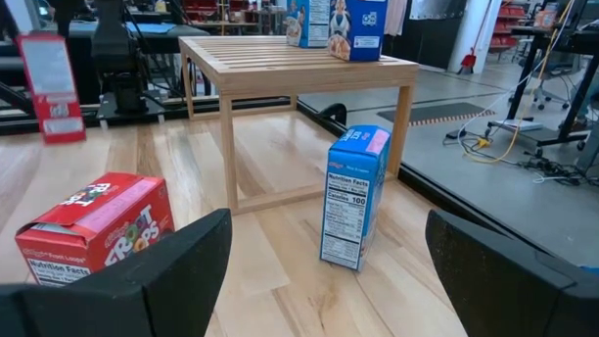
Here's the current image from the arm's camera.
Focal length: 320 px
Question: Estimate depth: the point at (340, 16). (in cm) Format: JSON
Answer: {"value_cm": 39.1}

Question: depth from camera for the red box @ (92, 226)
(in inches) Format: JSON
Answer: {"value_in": 6.4}

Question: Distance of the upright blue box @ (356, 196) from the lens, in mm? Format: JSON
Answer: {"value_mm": 271}

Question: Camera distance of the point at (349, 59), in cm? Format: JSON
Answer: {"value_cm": 39.3}

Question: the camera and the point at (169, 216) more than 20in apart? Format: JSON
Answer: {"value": false}

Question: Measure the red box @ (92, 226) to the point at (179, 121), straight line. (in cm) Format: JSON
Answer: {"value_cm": 50.9}

